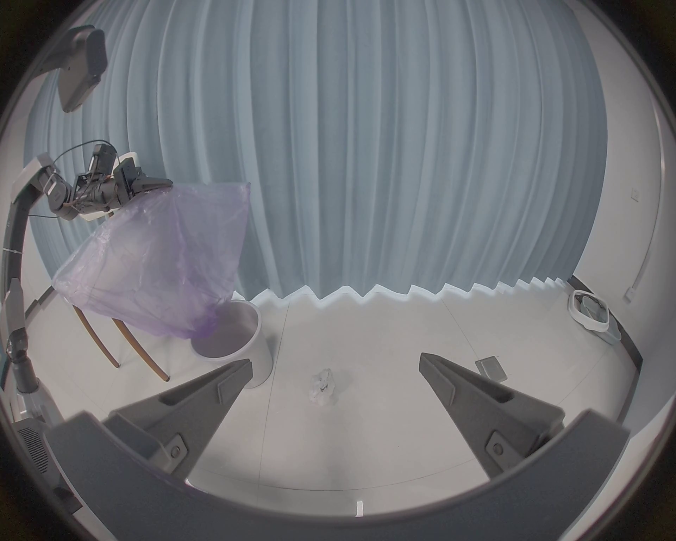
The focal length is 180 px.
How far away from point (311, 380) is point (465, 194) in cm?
90.1

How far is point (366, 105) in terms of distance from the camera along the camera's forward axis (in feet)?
1.538

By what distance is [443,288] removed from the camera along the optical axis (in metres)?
0.911

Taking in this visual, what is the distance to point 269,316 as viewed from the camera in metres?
0.805

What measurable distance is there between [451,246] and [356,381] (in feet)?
2.230

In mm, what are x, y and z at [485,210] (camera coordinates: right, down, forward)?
(663, -269, 645)

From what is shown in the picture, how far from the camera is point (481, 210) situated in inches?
25.52

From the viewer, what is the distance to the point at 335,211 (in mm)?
677

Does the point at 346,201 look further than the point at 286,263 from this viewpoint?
No

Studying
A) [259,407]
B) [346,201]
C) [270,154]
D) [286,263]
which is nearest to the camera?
[259,407]

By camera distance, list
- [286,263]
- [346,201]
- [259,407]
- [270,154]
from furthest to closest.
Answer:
[286,263], [346,201], [270,154], [259,407]

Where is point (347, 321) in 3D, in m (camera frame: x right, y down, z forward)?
(0.051, 0.217, 0.785)

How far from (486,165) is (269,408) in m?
1.190

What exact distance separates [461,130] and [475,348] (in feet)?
2.780

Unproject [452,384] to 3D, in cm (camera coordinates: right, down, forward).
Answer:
(5.0, 4.9, 6.3)

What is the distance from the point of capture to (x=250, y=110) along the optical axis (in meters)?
0.431

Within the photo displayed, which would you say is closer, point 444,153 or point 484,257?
point 444,153

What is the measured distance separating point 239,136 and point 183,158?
0.254m

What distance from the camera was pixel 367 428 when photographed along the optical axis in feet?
1.397

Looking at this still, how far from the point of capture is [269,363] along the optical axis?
57.6 centimetres

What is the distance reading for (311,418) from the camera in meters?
0.455

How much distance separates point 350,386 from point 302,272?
0.555 meters
